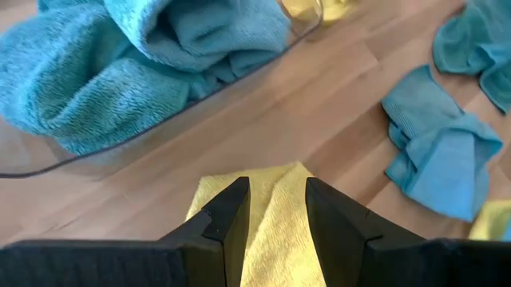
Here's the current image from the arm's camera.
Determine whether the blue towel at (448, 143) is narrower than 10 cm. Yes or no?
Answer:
No.
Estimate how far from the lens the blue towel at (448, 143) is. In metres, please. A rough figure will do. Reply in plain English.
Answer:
Measured from the camera, the blue towel at (448, 143) is 0.31 m away.
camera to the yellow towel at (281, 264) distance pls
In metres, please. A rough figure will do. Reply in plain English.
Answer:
From where the picture was taken, the yellow towel at (281, 264) is about 0.23 m away.
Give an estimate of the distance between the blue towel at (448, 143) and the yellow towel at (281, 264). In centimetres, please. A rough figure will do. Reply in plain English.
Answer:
Between the blue towel at (448, 143) and the yellow towel at (281, 264), the distance is 25 cm.
